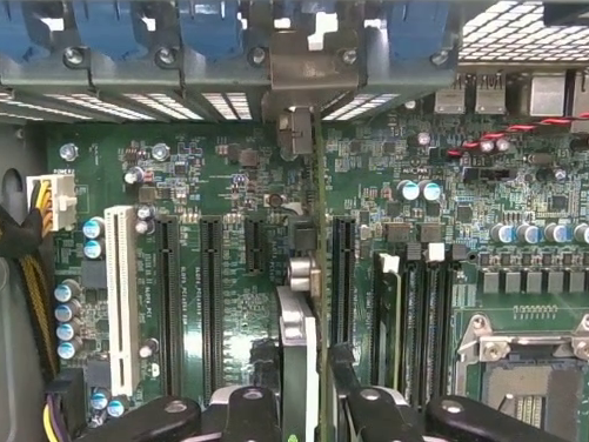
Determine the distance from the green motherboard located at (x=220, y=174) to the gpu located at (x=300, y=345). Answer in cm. 10.3 centimetres
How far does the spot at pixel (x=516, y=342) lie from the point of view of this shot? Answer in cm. 22.4 centimetres
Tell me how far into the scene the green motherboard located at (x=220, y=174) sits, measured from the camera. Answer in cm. 21.2 centimetres
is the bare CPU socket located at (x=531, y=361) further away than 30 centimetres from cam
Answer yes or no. No
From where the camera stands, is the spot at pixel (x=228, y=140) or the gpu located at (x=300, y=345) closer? The gpu located at (x=300, y=345)
